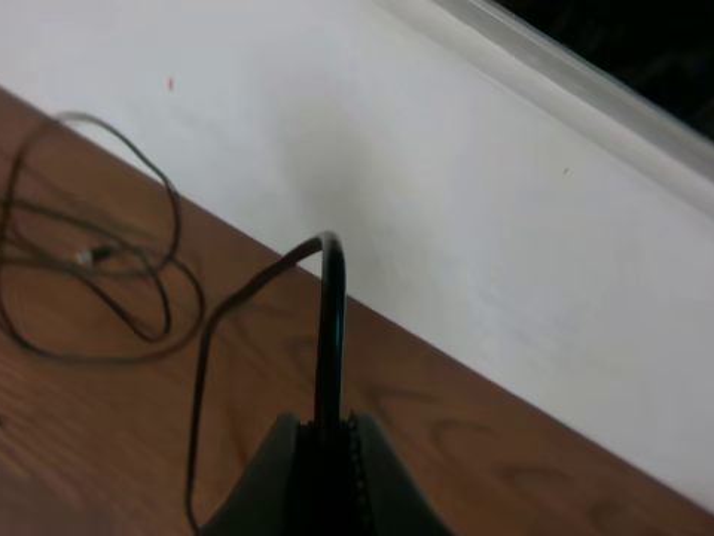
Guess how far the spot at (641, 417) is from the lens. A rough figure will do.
About 61 cm.
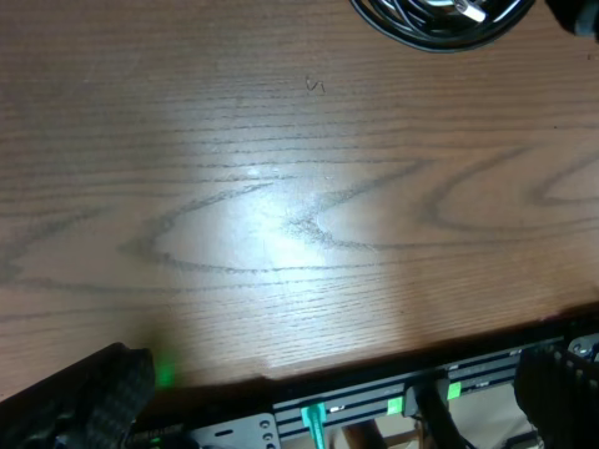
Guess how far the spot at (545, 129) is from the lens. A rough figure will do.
About 28 cm.
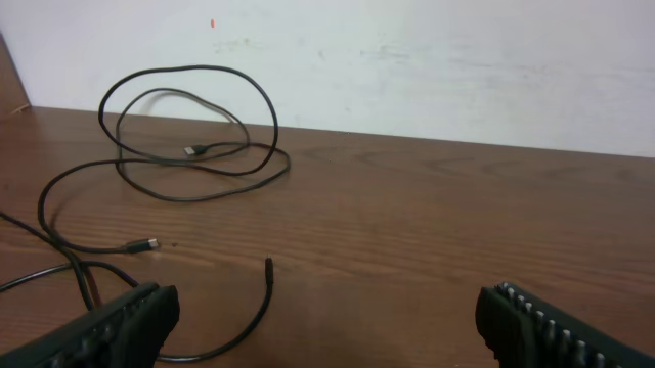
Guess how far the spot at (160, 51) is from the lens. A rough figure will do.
About 55 cm.
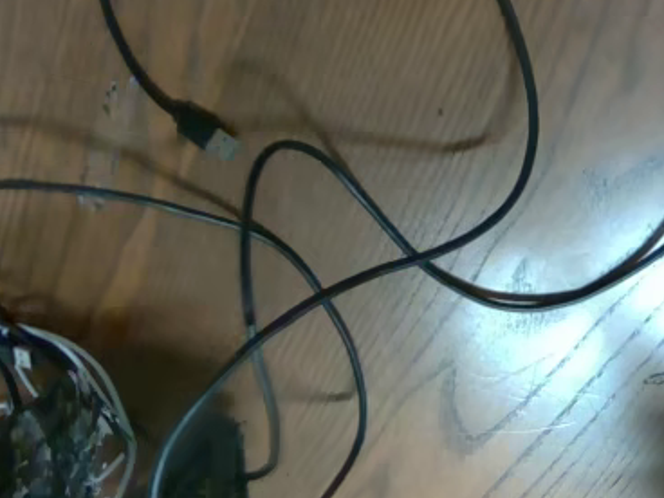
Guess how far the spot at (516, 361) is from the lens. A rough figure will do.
About 32 cm.
